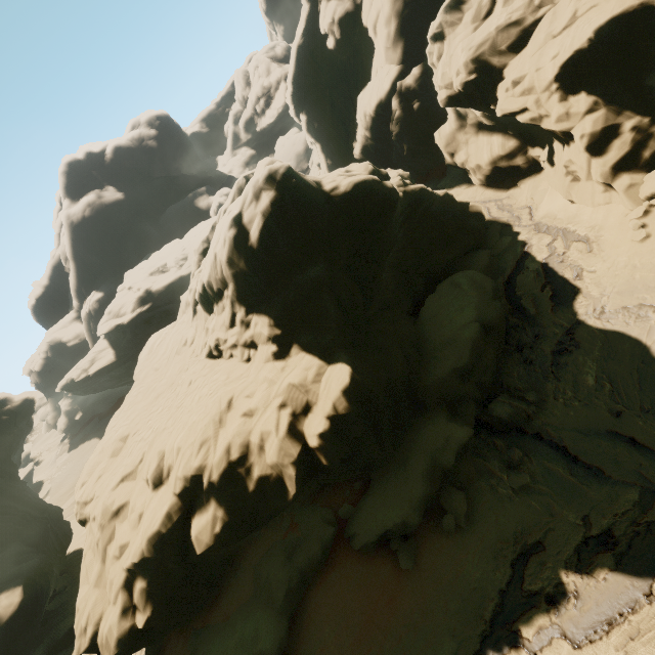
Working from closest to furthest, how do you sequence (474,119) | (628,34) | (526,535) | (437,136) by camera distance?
(526,535) → (628,34) → (474,119) → (437,136)

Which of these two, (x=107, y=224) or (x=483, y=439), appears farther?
(x=107, y=224)

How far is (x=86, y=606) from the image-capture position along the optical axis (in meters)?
13.0

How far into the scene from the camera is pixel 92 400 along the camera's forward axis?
209 feet

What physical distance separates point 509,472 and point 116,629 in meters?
14.6

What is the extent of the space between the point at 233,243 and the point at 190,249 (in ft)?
142

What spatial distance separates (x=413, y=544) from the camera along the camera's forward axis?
10195 millimetres

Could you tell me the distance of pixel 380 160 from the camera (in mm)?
35500

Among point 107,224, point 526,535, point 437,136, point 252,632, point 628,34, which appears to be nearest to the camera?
point 526,535

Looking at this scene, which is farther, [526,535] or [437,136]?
[437,136]

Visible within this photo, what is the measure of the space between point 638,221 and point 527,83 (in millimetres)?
8116

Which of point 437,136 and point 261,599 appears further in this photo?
point 437,136

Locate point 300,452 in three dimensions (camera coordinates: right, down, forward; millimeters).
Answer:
(-835, 3858, 10078)

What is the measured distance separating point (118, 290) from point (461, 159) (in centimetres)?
4887

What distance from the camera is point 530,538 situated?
884cm

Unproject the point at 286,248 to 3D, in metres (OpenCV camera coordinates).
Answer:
(-1.45, -2.78, 11.48)

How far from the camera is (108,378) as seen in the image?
4875cm

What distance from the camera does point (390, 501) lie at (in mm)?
10734

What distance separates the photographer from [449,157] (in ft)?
87.9

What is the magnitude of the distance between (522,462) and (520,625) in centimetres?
402

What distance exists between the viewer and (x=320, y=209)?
11414mm

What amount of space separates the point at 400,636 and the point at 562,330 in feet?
37.6

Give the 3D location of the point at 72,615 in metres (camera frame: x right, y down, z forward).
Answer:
(-19.24, 21.70, 24.67)
